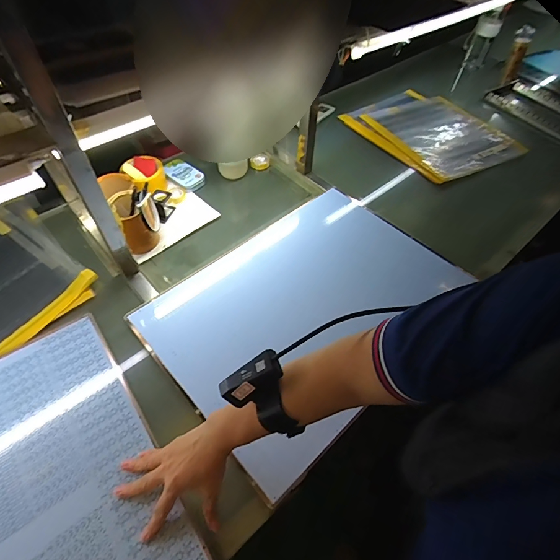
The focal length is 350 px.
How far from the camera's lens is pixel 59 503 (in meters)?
0.477

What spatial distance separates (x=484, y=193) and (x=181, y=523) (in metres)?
1.117

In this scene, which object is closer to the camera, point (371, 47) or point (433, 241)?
point (371, 47)

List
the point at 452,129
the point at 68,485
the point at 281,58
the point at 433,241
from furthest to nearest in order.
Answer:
the point at 433,241 → the point at 452,129 → the point at 281,58 → the point at 68,485

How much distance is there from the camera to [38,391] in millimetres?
568

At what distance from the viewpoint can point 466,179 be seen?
39.25 inches

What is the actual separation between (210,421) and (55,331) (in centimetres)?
37.9

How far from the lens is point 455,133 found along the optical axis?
1.137 m

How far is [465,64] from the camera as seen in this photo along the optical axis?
1528 mm

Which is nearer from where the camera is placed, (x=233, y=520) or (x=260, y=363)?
(x=260, y=363)

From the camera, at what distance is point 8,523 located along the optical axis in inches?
18.27

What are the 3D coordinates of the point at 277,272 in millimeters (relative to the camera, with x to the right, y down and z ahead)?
(-5, -18, 892)

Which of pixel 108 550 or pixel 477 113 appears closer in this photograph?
pixel 108 550

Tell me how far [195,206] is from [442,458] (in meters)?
0.760

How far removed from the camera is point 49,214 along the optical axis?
33.12 inches

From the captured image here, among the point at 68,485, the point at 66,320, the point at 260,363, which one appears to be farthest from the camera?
the point at 66,320

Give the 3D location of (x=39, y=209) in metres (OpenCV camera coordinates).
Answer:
(-0.575, -0.168, 0.845)

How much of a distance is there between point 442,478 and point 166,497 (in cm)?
34.8

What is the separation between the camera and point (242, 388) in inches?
14.97

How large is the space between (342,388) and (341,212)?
628 millimetres

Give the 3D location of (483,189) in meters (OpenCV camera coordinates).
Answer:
(0.603, -0.269, 1.044)

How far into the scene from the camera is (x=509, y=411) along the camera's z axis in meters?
0.208

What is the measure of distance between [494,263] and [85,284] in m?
0.863
